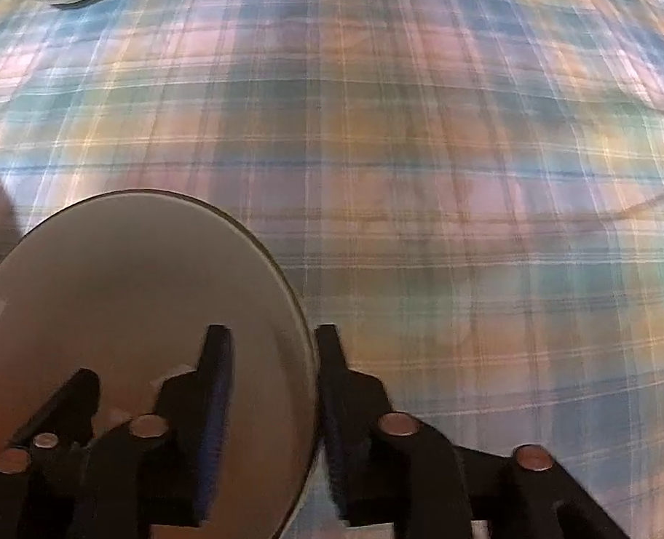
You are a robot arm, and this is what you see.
Which of the two, pixel (338,374) or pixel (54,450), is further from the camera?

pixel (338,374)

Which of the two, pixel (496,8) or pixel (560,410), is further from the camera?

pixel (496,8)

Distance of pixel (518,407) from the lens? [meters] Just the number.

0.194

What's the depth to pixel (403,360)? [meters] Just the number.

0.200

